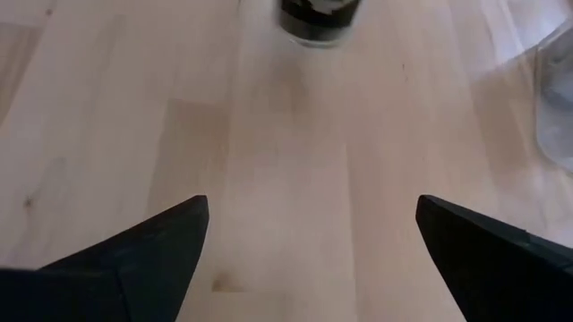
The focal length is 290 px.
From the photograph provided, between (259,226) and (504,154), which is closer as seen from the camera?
(259,226)

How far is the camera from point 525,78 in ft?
1.04

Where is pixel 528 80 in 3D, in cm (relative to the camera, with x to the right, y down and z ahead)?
(26.6, -9.0, 31.6)

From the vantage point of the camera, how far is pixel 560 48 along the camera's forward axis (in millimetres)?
317

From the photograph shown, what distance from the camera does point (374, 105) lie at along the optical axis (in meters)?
0.26

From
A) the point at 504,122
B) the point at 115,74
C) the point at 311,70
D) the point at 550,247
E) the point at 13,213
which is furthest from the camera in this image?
the point at 504,122

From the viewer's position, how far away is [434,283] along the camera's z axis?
0.21 meters

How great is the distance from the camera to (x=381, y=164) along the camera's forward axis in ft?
0.77

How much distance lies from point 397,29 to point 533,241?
284 millimetres

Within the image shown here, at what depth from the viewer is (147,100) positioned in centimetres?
21.0

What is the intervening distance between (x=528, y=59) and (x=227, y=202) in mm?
373

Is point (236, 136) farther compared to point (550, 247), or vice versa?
point (236, 136)

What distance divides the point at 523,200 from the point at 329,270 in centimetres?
19.5

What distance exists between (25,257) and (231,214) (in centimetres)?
11.5

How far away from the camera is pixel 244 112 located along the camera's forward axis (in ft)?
0.73

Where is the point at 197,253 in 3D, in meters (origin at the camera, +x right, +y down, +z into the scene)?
(-0.029, 0.030, 0.097)

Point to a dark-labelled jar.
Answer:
[318,19]

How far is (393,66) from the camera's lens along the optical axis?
278 mm
